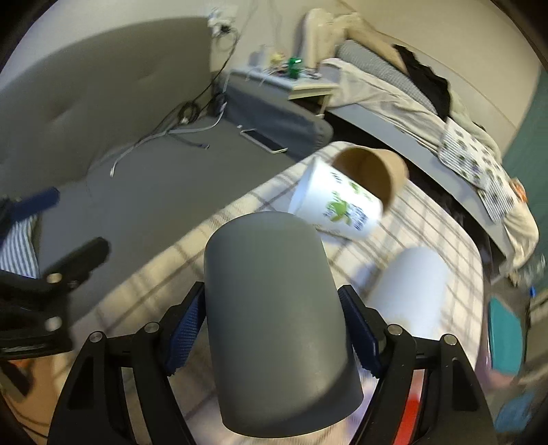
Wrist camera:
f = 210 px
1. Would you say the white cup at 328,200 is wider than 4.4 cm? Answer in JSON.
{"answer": true}
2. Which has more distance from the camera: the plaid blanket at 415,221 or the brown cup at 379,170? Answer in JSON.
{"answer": "plaid blanket"}
